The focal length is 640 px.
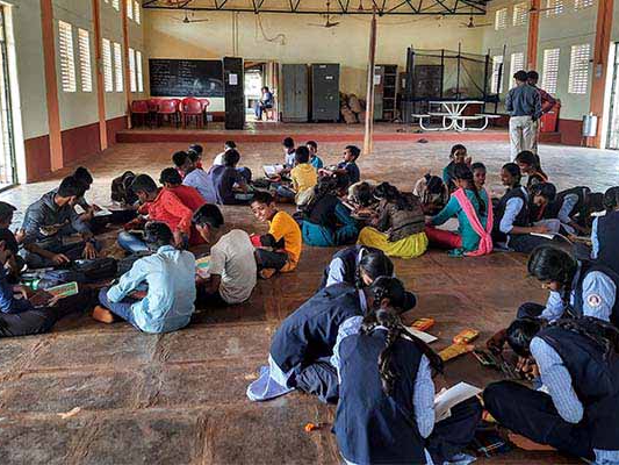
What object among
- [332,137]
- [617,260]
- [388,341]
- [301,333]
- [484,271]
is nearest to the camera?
[388,341]

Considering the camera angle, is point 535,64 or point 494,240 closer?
point 494,240

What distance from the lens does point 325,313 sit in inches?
116

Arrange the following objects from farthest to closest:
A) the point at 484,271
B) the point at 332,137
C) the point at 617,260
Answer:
the point at 332,137
the point at 484,271
the point at 617,260

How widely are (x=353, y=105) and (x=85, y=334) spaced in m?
18.4

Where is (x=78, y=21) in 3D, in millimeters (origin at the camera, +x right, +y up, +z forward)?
(-4418, 4030, 12293)

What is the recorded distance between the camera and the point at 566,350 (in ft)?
7.77

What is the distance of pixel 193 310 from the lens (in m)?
4.07

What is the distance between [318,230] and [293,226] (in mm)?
971

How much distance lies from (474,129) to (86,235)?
15.5m

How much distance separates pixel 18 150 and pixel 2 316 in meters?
6.17

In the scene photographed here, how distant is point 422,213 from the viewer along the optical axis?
5.77 metres

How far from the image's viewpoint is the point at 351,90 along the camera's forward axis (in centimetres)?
2211

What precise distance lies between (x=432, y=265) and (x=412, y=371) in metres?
3.27

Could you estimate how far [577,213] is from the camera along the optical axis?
666 cm

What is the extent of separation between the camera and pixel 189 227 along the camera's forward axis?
19.2ft

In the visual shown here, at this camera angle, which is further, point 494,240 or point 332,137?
point 332,137

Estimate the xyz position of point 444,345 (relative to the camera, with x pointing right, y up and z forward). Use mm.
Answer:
(800, -672, 3822)

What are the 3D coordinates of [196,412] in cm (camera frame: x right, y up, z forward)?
(-53, -85, 304)

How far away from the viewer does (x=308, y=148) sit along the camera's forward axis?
8.59 m

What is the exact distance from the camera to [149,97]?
2085 centimetres

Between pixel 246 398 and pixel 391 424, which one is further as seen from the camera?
pixel 246 398

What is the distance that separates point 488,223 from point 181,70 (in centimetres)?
1701
